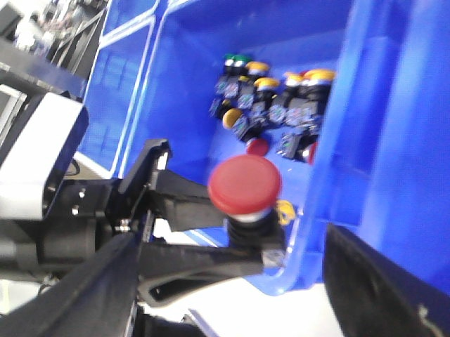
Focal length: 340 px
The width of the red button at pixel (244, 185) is 4cm.
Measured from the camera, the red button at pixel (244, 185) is 17cm away.
